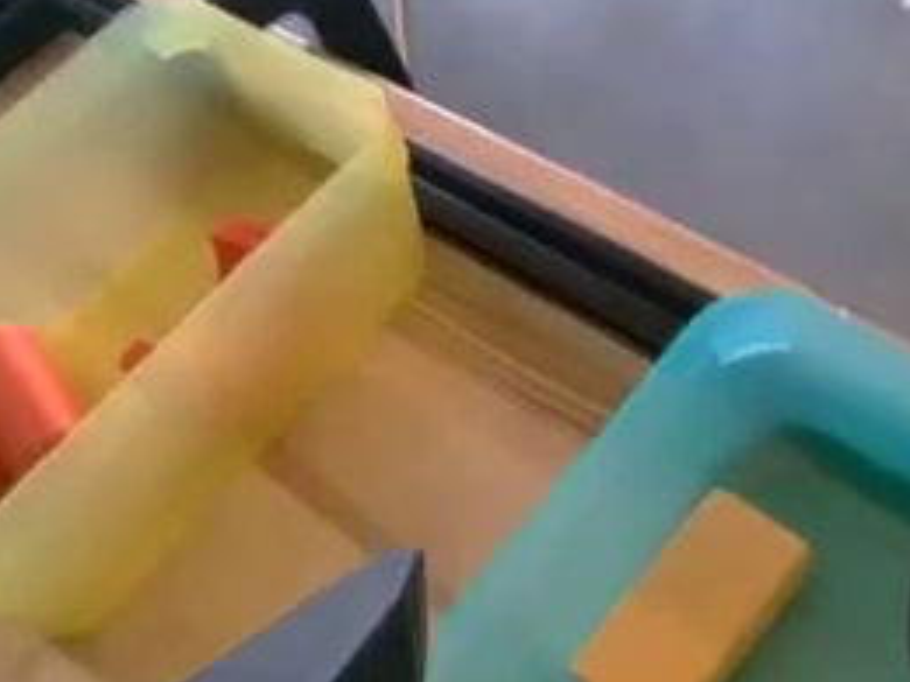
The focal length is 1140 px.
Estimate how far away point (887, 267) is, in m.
1.40
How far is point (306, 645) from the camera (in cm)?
8.3
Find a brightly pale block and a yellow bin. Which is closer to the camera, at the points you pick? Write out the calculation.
Brightly pale block: at (663, 655), depth ≈ 27.6 cm
Yellow bin: at (194, 127), depth ≈ 41.4 cm
Depths: 27.6 < 41.4
Closer: brightly pale block
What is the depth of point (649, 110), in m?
1.62
